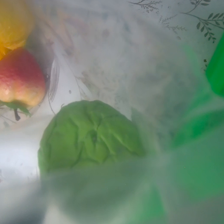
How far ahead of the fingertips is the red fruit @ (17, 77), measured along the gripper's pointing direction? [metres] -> About 0.109 m
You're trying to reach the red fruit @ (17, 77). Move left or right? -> Left
